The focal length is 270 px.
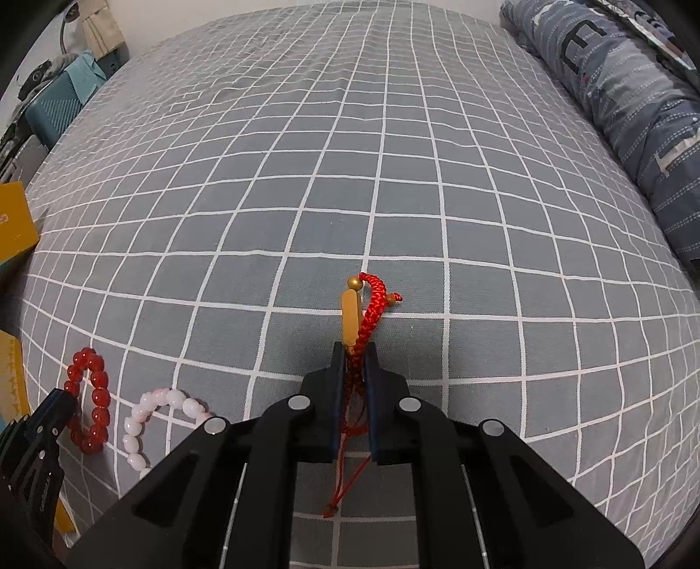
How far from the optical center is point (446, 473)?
0.154 feet

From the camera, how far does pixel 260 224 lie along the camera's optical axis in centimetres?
17.3

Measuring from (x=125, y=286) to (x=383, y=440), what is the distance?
0.207 metres

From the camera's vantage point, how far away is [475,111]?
0.266m

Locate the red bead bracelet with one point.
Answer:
[90, 401]

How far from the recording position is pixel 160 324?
13.8 cm

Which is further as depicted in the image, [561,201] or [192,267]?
[561,201]

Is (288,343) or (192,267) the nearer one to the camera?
(288,343)

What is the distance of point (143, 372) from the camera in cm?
12.2

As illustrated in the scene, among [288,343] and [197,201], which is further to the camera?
[197,201]

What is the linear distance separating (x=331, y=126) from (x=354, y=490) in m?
0.292

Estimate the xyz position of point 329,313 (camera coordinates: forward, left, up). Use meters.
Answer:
(0.144, 0.015, -0.015)

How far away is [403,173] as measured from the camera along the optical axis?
20.1 centimetres

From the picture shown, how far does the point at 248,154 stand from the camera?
21.3 cm

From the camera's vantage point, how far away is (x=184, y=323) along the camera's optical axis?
13.9 centimetres

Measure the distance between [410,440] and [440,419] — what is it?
0.010 meters

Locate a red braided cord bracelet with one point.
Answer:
[372,307]

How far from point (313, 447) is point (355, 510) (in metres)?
0.078

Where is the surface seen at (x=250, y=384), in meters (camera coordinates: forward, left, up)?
(0.125, 0.055, -0.051)
